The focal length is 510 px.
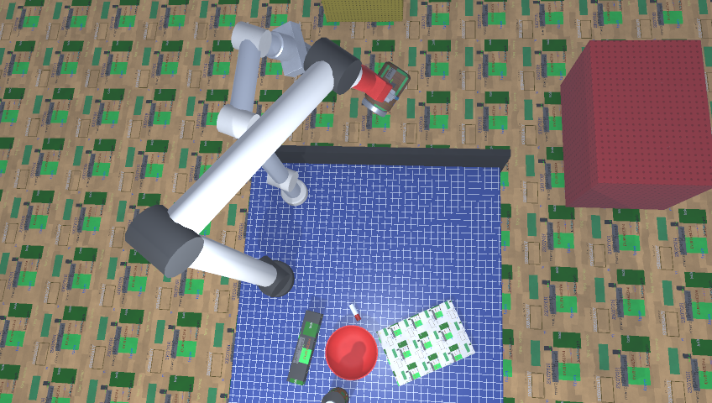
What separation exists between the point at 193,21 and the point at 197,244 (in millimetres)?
2225

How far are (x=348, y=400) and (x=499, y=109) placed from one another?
1.585m

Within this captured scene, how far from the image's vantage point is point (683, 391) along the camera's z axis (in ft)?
6.778

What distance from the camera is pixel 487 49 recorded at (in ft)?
8.196

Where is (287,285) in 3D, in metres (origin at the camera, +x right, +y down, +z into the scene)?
(-0.196, 0.241, 1.461)

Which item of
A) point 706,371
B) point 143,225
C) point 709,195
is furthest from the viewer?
point 709,195

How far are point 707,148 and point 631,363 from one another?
35.77 inches

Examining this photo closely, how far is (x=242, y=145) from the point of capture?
873 millimetres

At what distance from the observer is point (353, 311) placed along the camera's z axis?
1449mm

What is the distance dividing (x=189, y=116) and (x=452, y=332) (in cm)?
177.5

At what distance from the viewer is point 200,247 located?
0.818 meters

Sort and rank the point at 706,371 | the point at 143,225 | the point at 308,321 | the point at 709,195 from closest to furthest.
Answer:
the point at 143,225, the point at 308,321, the point at 706,371, the point at 709,195

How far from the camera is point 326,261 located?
4.930ft

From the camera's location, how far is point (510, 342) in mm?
2170

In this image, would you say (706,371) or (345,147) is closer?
(345,147)

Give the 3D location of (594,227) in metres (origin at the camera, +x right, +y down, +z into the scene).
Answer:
(1.049, 0.113, 2.252)

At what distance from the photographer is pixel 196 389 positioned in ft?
7.354

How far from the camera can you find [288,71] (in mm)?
1222

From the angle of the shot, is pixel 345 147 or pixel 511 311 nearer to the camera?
pixel 345 147

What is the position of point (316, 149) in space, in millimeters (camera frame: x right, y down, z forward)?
(-115, -151, 1475)

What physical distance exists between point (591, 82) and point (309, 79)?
1.464 m

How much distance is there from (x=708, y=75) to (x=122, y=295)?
114.32 inches
